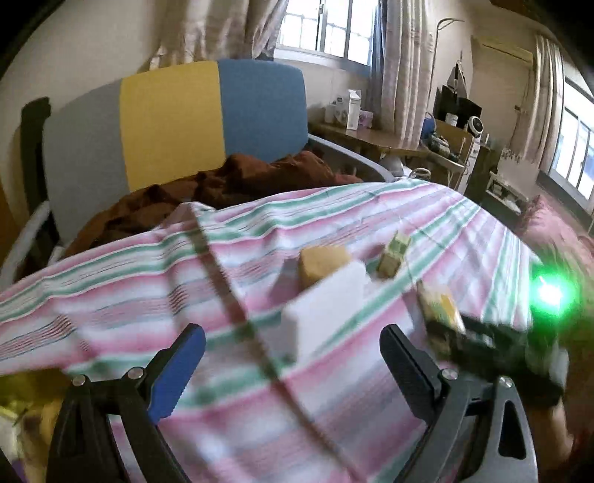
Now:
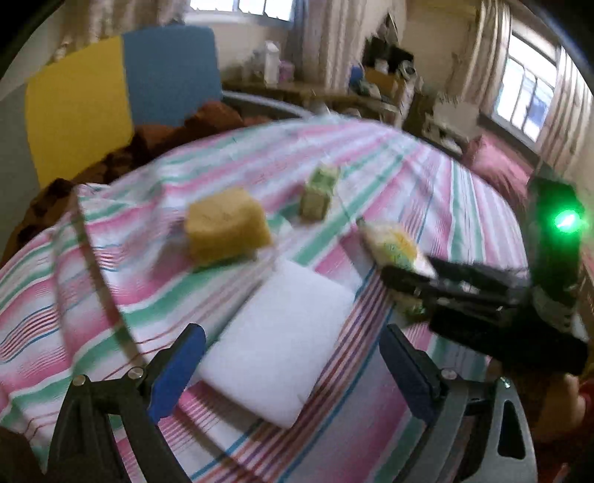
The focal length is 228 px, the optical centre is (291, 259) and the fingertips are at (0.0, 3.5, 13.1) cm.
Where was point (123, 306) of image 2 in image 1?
[249, 311]
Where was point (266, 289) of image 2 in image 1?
[347, 322]
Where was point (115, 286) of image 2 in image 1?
[241, 296]
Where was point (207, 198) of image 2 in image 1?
[311, 246]
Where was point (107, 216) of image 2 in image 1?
[227, 240]
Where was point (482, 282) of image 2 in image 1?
[500, 338]
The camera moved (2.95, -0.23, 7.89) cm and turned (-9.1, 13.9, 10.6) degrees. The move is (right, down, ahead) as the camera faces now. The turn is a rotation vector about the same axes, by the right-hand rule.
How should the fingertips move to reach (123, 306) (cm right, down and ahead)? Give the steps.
Same point in image 1: (249, 311)
Lens distortion: too large to triangulate
Depth ≈ 11.8 cm
Right of the camera ≈ -11.1 cm
Down from the camera ≈ 3.1 cm
Offset = (right, down, depth) - fingertips = (-11.1, 3.1, 11.8) - (0.0, 3.5, 13.1) = (-11.1, -0.4, -1.3) cm
Is that point where the fingertips would close? no
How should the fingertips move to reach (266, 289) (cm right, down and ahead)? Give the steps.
Same point in image 1: (347, 322)
Lens distortion: too large to triangulate
Depth ≈ 13.8 cm
Right of the camera = (x - centre x) · depth / focal length = (266 - 291) · 13.8 / 228 = -1.5 cm
Down from the camera = (y - centre y) · depth / focal length = (289 - 259) · 13.8 / 228 = 1.8 cm
Offset = (right, down, depth) - fingertips = (-1.5, 1.8, 13.8) - (0.0, 3.5, 13.1) = (-1.5, -1.7, 0.7) cm
Is that point where the fingertips would close? maybe
